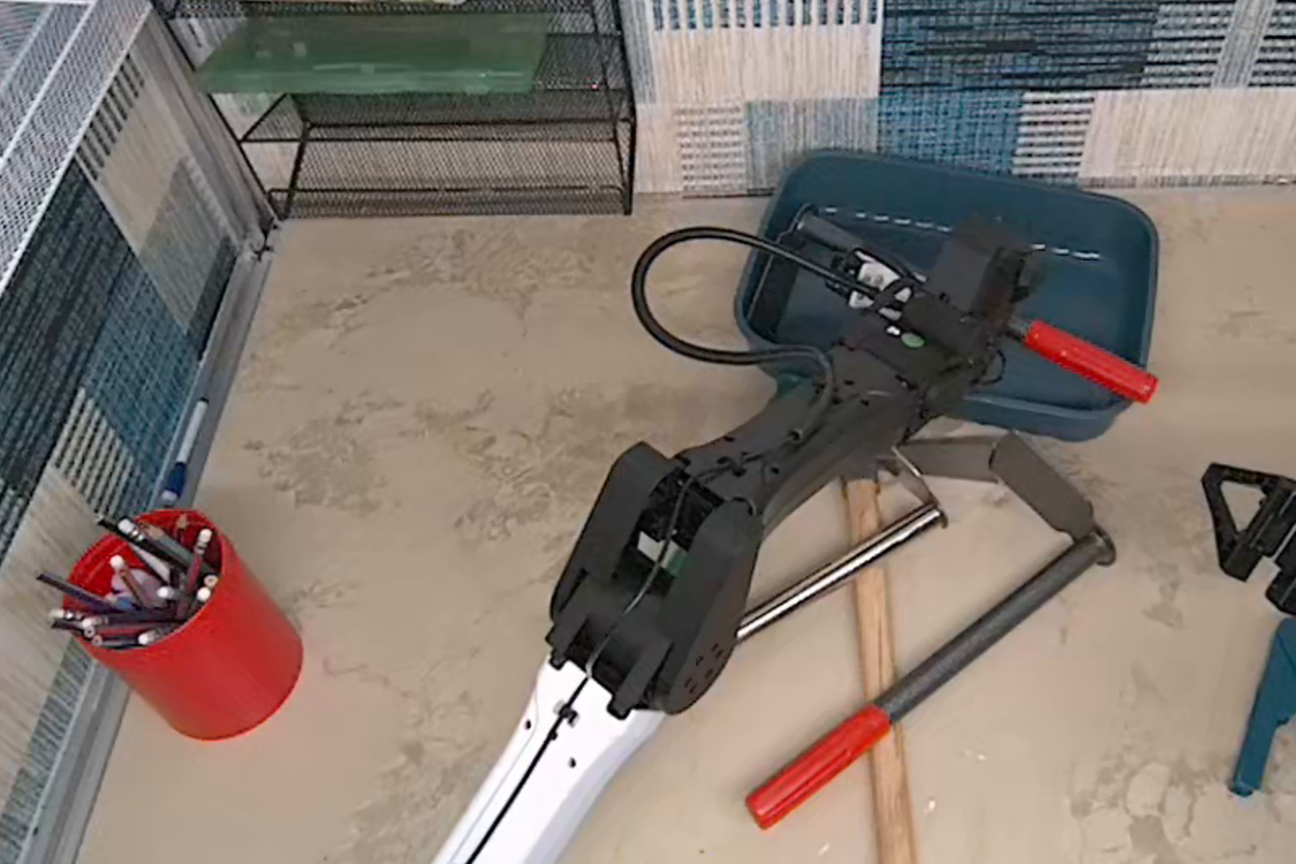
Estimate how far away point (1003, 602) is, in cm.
93.4
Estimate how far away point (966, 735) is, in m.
0.891
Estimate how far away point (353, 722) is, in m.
0.910
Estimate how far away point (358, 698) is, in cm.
92.0
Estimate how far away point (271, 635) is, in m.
0.964
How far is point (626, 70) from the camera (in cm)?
113.6
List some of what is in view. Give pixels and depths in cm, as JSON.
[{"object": "green board on shelf", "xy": [269, 50], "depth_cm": 101.2}, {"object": "black wire shelf rack", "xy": [542, 151], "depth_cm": 121.6}]
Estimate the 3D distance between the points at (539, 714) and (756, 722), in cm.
26.8
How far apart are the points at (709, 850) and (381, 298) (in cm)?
60.3
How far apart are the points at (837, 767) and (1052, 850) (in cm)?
16.0
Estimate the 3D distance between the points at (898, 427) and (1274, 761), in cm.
38.0
